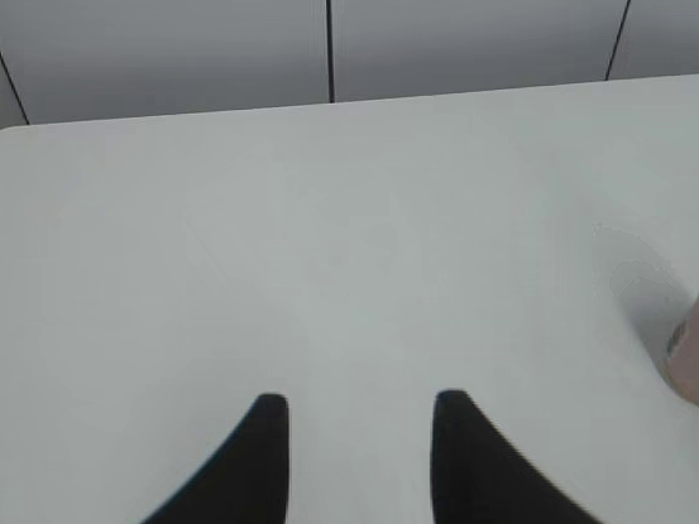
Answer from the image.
Order point x=602, y=58 and point x=486, y=195 by distance to the camera: which is closest? Reply in plain English.
Point x=486, y=195 sits closer.
How far does the camera sit from point x=8, y=197? Measure in centimetres. Round it. Reply in plain English.
I'd estimate 61 centimetres.
Depth-wise, which is further back, point x=42, y=231 or point x=556, y=471? Reply in plain English.
Point x=42, y=231 is the farther one.
From this vantage point, how far off is point x=517, y=445? Measure in centimetres. Round it. Reply in plain English.
40 centimetres.
Has point x=560, y=395 got more than 30 centimetres of space between it and the camera? Yes or no?
yes
